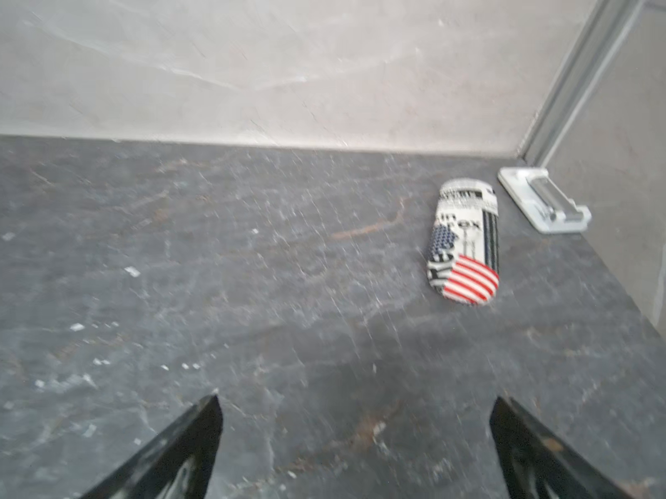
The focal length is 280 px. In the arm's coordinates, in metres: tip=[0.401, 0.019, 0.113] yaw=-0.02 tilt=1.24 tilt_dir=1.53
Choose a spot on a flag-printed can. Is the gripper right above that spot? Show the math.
Flag-printed can: at (463, 252)
Where the gripper would land: (348, 468)
Error right in the image ≈ 0.091 m
Error up in the image ≈ 0.139 m
Image right, in the arm's axes = (cos(yaw), sin(yaw)) = (cos(-0.02), sin(-0.02)) = (1.000, -0.020)
Image up, in the arm's axes = (-sin(yaw), cos(yaw)) = (0.020, 1.000)
Move = error right × image right + error up × image up = 0.091 × (1.000, -0.020) + 0.139 × (0.020, 1.000) = (0.094, 0.137) m
Goal = tip + move = (0.401, 0.019) + (0.094, 0.137) = (0.495, 0.156) m
Length of the move = √(0.094² + 0.137²) = 0.166 m
Lined up (within 0.02 m)? 0.166 ≥ 0.02, so no
